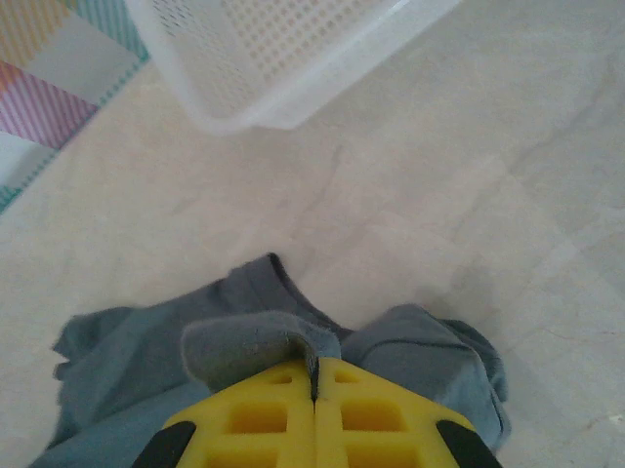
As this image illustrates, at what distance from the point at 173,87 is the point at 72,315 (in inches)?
12.46

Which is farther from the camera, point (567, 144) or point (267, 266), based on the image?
point (267, 266)

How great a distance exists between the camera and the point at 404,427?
0.209 ft

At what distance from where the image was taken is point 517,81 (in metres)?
0.295

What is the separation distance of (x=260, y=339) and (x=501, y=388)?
247 mm

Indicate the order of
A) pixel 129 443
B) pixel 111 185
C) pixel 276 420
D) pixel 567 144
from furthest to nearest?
1. pixel 111 185
2. pixel 129 443
3. pixel 567 144
4. pixel 276 420

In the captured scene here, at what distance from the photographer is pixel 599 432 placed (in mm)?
252

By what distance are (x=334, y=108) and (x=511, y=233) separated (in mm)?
184

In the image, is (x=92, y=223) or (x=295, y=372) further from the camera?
(x=92, y=223)

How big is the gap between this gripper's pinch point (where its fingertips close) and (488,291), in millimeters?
236

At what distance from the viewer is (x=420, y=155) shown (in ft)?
1.040

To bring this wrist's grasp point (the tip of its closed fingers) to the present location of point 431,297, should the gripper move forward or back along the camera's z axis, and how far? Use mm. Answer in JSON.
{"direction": "forward", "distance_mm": 209}

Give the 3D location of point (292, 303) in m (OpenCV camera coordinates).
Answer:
(-0.014, 0.060, 0.338)

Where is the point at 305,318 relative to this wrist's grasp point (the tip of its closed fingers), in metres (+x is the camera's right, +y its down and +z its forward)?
(-0.004, 0.037, 0.238)

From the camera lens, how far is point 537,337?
271 millimetres

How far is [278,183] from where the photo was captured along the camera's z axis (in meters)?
0.365

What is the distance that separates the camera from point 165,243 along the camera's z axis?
0.409 m

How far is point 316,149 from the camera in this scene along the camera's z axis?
0.354 m

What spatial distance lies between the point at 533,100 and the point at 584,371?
0.199m

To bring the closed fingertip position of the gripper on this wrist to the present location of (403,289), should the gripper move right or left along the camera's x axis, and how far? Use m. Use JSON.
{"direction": "right", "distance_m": 0.076}

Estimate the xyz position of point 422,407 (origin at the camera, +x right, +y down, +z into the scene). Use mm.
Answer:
(20, 30, 68)

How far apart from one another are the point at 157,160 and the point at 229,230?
12.8 cm

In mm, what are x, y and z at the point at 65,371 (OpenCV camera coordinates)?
(-247, 140, 388)

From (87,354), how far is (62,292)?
0.126 meters

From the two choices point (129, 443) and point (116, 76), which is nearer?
point (129, 443)

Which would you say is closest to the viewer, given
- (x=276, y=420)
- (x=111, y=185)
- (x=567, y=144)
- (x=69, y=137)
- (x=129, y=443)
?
(x=276, y=420)

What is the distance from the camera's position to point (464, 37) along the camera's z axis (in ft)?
1.028
